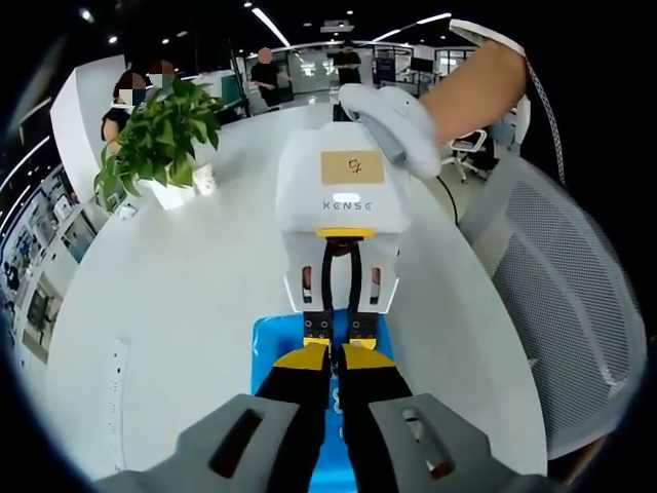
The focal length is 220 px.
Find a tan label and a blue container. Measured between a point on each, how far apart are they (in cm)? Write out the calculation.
Tan label: pixel (343, 166), depth ≈ 8.2 cm
Blue container: pixel (277, 334), depth ≈ 20.6 cm
Difference in the image plane ≈ 13.6 cm
Depth difference = 20.6 − 8.2 = 12.4 cm
Straight-line distance = √(difference in the image plane² + depth difference²) = √(13.6² + 12.4²) = 18.4 cm
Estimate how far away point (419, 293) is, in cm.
25.2
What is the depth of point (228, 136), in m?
0.97
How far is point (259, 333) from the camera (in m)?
0.18
